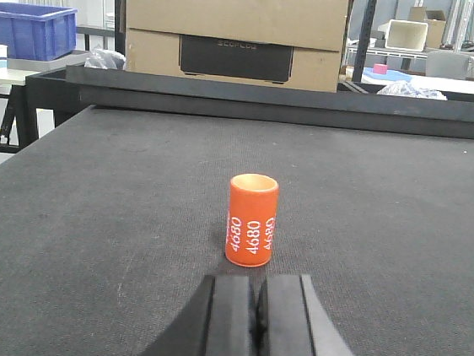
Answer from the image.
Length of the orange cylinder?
The length of the orange cylinder is about 8.9 cm.
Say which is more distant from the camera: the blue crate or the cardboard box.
Checking the blue crate against the cardboard box, the farther from the camera turns out to be the blue crate.
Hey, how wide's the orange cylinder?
In reality, the orange cylinder is 4.6 cm wide.
